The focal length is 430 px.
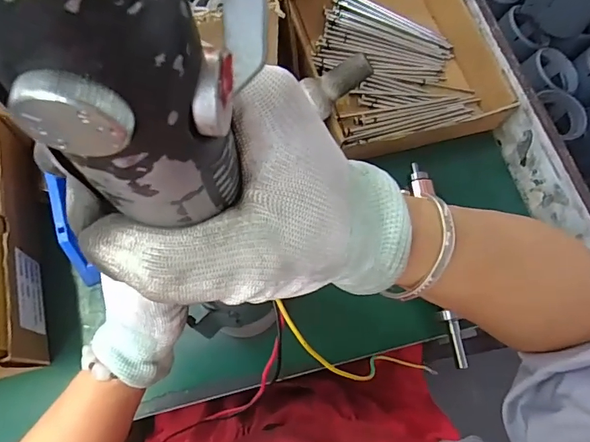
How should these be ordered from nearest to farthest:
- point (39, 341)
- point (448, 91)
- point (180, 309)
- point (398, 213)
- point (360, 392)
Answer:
1. point (398, 213)
2. point (180, 309)
3. point (39, 341)
4. point (360, 392)
5. point (448, 91)

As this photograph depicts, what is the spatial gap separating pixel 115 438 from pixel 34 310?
8.34 inches

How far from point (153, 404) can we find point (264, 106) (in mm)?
422

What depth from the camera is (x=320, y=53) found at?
614mm

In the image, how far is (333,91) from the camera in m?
0.487

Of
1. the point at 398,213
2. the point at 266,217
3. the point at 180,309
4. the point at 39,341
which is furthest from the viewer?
the point at 39,341

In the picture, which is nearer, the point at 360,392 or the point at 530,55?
the point at 360,392

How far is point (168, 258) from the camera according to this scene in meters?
0.121

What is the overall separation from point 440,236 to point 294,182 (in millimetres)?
86

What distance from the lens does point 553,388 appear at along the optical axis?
245 mm

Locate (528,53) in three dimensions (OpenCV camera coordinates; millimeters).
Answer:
(346, -248, 642)

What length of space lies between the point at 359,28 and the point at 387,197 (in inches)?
21.31

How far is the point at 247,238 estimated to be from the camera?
12.9 cm

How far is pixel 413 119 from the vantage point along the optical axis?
563 millimetres

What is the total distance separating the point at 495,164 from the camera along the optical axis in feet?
1.994

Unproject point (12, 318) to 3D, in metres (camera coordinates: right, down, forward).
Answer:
(-0.256, 0.089, 0.392)

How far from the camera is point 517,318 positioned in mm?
250

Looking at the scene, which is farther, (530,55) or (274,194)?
(530,55)

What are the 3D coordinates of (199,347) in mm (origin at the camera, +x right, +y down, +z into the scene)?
(-104, 139, 473)

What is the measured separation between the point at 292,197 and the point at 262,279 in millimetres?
27

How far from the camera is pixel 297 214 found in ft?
0.449

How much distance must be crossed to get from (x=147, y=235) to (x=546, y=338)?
23.2 cm

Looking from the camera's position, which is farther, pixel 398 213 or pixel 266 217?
pixel 398 213
